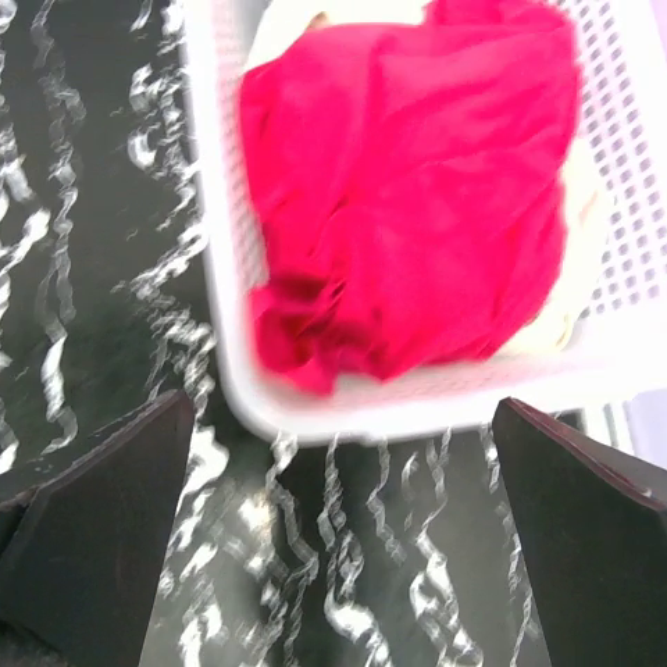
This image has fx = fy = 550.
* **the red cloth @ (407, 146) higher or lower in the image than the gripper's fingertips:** Higher.
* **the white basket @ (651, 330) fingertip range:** 244 mm.
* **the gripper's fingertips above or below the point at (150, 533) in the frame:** Above.
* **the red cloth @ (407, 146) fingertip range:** 208 mm.
